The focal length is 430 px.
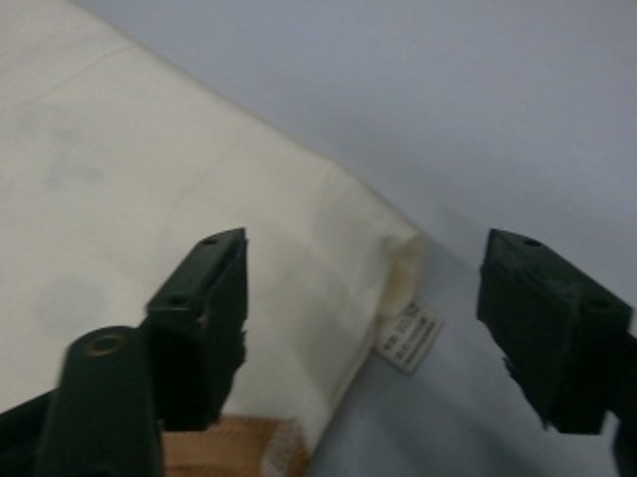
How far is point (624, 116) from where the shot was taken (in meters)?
0.148

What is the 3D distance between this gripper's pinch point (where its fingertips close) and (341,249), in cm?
2.4

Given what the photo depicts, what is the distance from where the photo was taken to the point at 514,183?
5.54 inches

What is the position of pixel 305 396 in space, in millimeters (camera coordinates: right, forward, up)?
(-4, 119, -43)

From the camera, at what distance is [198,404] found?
0.070m

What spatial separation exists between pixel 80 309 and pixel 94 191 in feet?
0.142

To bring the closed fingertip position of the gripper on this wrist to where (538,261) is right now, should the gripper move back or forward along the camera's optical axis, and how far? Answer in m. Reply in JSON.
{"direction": "back", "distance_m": 0.031}

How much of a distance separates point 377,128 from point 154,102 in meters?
0.088

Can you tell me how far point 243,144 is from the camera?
157mm

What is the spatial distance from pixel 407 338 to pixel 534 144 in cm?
8.1

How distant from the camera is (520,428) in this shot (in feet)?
0.365

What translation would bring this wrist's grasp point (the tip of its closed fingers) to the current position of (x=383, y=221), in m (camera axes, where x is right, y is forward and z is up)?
(0.011, 0.026, 0.012)

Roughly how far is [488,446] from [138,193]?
0.441 ft

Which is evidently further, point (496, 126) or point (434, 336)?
point (496, 126)

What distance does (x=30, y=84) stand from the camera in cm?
18.1

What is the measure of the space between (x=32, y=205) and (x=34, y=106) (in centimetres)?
4.8

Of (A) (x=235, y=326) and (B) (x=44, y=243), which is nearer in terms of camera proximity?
(A) (x=235, y=326)

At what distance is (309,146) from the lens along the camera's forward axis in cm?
15.4

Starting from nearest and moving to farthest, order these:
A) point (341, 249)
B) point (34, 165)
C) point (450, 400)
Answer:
point (450, 400) < point (341, 249) < point (34, 165)

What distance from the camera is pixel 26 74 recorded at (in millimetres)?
183

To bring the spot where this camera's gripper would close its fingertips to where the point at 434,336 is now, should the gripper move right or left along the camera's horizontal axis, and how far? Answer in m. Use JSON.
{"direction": "right", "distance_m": 0.023}

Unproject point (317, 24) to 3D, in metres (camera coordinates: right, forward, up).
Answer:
(0.000, 0.178, 0.089)

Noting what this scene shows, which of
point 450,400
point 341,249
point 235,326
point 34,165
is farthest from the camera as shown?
point 34,165

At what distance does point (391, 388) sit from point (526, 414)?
1.40 inches

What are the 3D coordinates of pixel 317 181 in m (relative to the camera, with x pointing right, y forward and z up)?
(0.000, 0.147, 0.019)

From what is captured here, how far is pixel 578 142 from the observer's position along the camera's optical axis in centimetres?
14.5

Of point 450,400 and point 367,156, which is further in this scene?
point 367,156
